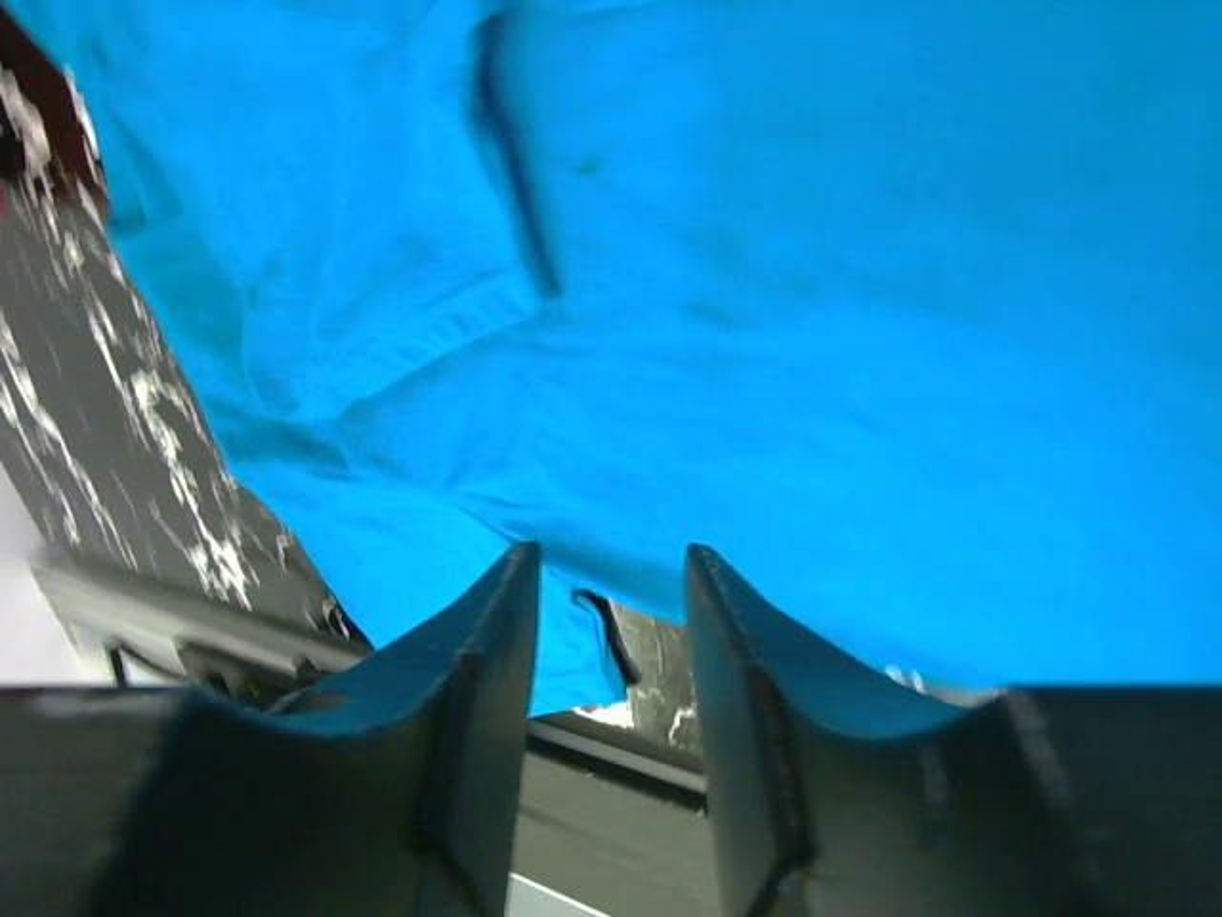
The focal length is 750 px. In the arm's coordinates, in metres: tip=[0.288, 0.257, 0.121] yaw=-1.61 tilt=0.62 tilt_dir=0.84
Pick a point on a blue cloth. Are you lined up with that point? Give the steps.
Blue cloth: pixel (875, 339)
Where the gripper would land if lowered straight down: (785, 380)
Gap right in the picture ≈ 0.025 m
Gap up in the picture ≈ 0.018 m
Picture right, in the arm's axes = (cos(yaw), sin(yaw)) = (cos(-1.61), sin(-1.61)) = (-0.039, -0.999)
Picture up, in the arm's axes = (-sin(yaw), cos(yaw)) = (0.999, -0.039)
Move = gap right · picture right + gap up · picture up = 0.025 · (-0.039, -0.999) + 0.018 · (0.999, -0.039) = (0.017, -0.026) m
Target = tip + move = (0.288, 0.257) + (0.017, -0.026) = (0.305, 0.231) m
Length of the move = √(0.017² + (-0.026)²) = 0.031 m
Lined up (within 0.02 m)? 0.031 ≥ 0.02, so no
